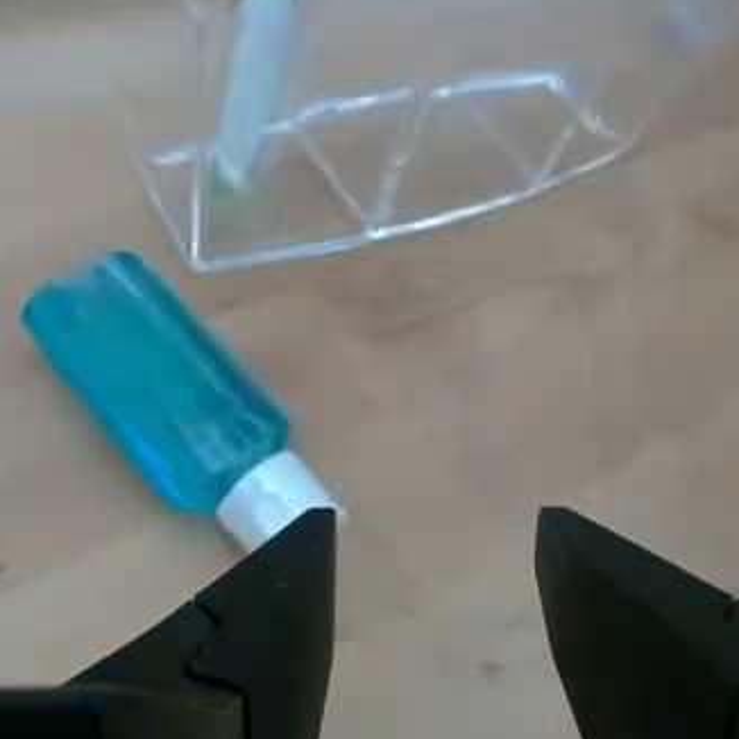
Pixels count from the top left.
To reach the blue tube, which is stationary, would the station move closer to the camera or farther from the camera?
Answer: Closer
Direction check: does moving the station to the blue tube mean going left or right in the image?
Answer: Left
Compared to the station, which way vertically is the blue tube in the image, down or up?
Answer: Down
